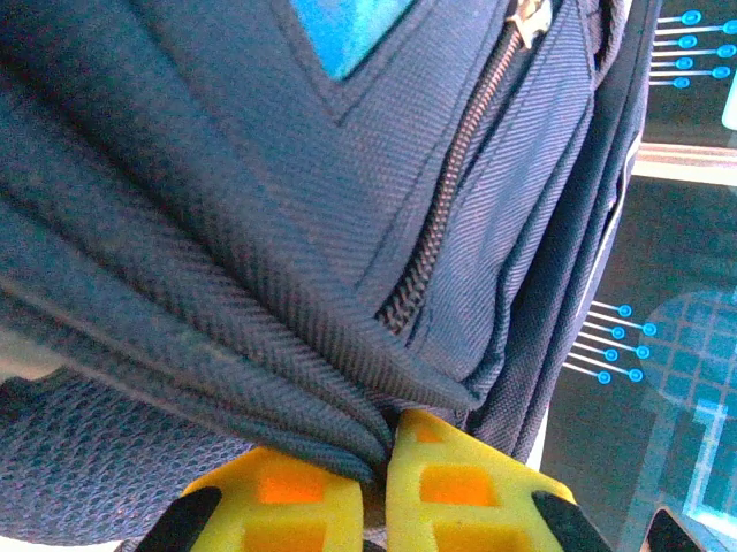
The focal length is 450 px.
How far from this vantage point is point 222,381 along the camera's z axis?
0.198 feet

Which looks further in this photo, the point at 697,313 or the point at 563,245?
the point at 697,313

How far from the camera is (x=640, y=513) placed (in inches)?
24.69

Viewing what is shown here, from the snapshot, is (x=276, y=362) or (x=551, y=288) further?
(x=551, y=288)

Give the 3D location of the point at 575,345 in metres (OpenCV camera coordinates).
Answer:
(0.335, 0.114, 0.723)

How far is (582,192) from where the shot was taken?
14.7cm

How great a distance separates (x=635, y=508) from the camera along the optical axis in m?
0.63

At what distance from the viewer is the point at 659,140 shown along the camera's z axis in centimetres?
70.5

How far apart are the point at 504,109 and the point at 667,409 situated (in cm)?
71.0

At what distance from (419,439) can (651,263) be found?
2.516 ft

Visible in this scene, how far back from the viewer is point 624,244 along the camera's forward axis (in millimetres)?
729

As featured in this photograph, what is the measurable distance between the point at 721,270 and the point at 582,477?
372 mm

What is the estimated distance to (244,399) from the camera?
63 mm

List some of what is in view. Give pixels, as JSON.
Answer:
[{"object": "zipper", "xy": [443, 230]}]

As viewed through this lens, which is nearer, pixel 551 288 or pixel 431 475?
pixel 431 475

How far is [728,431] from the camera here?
0.61 m

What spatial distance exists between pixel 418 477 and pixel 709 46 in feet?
2.16

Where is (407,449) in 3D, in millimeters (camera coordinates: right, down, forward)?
(6, 29, 74)
